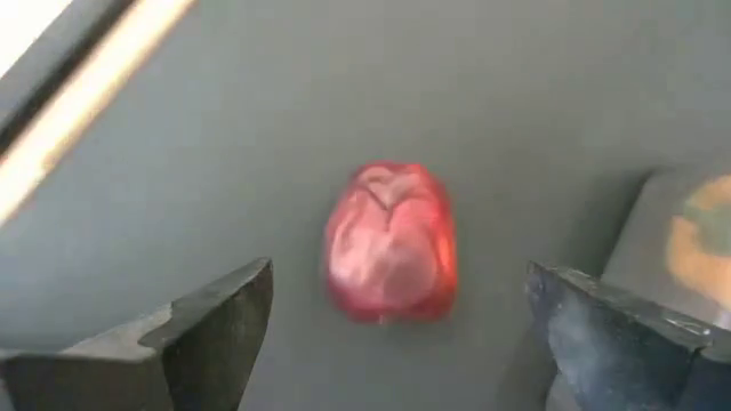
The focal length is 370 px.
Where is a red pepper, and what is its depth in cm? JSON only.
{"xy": [390, 241], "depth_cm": 14.5}
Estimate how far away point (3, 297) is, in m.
0.201
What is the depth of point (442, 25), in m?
0.219
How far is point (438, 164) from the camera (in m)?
0.213
